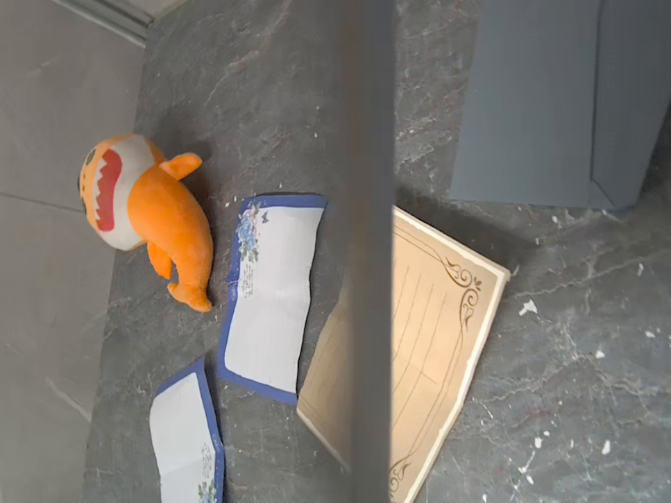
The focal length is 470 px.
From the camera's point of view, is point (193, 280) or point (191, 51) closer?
point (193, 280)

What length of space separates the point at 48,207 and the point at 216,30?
1.103 ft

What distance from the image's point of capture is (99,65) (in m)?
0.741

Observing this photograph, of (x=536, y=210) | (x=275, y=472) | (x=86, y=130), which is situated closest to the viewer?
(x=536, y=210)

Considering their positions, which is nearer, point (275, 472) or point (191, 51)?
point (275, 472)

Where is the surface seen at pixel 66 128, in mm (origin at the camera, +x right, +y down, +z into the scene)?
(-371, -161, 713)

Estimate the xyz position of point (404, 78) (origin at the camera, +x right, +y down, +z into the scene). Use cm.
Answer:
(5.6, -12.6, 36.3)

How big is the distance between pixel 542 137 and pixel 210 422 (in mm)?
383

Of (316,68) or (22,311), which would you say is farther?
(22,311)

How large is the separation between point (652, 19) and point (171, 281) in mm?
506

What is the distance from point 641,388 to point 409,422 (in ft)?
0.485

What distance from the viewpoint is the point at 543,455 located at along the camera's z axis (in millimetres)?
248

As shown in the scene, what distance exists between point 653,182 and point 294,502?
1.107 ft

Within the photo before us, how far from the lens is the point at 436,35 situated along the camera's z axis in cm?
34.6

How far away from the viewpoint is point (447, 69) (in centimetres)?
33.5

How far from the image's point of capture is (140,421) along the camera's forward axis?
576mm

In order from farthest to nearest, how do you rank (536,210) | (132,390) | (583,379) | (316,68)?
(132,390), (316,68), (536,210), (583,379)

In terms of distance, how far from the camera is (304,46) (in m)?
0.458

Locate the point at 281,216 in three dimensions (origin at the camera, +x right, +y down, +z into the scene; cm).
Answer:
(-4.7, -3.0, 43.8)

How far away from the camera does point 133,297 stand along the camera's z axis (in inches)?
24.88

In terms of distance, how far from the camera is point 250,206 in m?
0.474

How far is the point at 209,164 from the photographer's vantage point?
0.549 meters

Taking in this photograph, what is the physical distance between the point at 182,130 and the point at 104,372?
0.317 m
